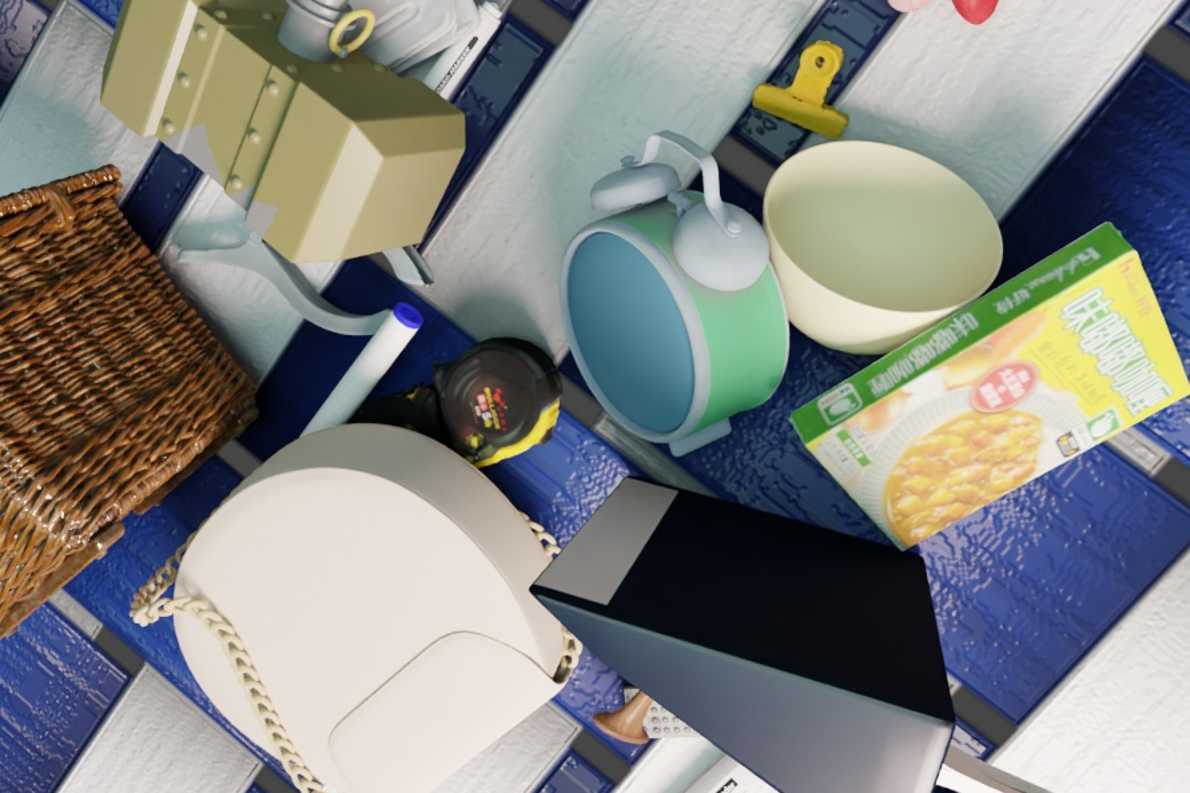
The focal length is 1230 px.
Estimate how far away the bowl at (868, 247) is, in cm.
63.2
